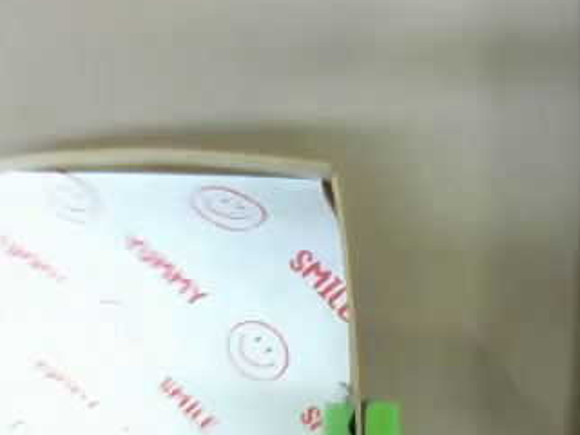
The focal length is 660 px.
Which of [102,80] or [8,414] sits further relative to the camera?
[8,414]

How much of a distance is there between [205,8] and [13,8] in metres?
0.08

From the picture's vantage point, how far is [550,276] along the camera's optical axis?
0.644 feet

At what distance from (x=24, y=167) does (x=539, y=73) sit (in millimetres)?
172

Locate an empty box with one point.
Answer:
(118, 343)

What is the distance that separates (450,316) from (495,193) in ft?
0.14

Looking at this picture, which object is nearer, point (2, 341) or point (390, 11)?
point (390, 11)

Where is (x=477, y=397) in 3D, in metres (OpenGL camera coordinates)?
(0.063, -0.060, -0.208)

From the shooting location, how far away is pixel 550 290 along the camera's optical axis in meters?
0.20

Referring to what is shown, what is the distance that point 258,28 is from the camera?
20.1 centimetres

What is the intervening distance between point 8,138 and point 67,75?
0.113 feet

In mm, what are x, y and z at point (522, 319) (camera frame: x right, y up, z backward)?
(75, -33, -201)

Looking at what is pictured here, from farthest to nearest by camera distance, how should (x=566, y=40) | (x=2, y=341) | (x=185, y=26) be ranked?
(x=2, y=341), (x=185, y=26), (x=566, y=40)

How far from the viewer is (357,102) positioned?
0.20 metres

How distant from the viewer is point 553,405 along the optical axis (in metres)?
0.20

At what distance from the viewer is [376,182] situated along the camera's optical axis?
203 mm

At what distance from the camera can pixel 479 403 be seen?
20.8cm

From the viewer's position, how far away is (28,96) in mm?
222
